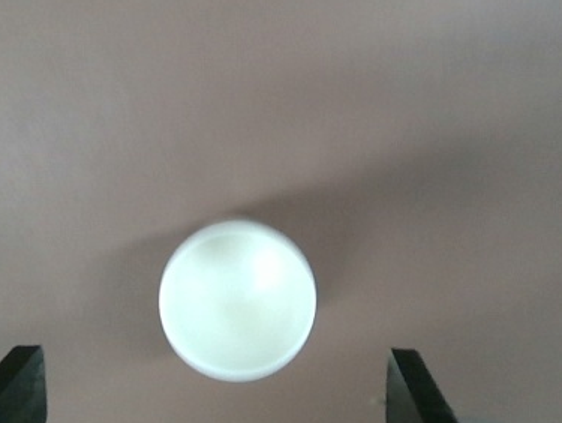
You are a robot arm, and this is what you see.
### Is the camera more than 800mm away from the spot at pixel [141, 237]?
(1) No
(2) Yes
(1)

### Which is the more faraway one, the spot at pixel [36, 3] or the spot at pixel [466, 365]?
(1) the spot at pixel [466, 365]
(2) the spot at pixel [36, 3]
(1)

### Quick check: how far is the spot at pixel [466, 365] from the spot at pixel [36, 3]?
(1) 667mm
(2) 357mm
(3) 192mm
(2)

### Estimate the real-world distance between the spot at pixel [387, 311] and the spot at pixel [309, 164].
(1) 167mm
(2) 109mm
(2)

